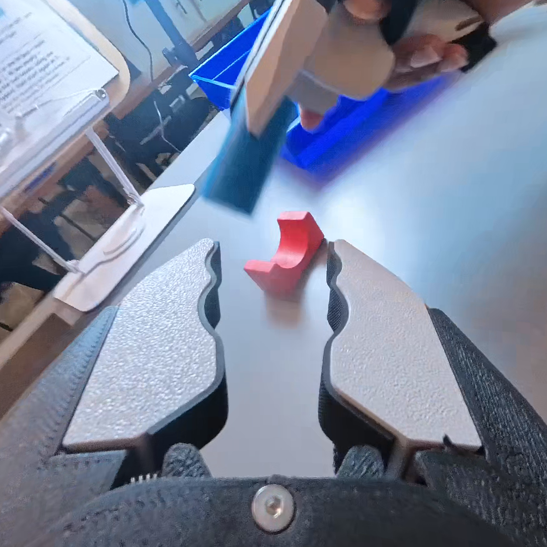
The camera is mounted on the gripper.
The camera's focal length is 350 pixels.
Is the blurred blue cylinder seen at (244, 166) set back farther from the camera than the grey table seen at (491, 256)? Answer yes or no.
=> No.
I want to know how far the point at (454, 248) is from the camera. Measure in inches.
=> 8.4
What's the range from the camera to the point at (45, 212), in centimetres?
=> 154.9
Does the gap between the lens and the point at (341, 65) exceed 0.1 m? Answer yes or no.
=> Yes.
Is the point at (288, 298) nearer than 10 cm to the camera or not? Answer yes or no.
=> No.
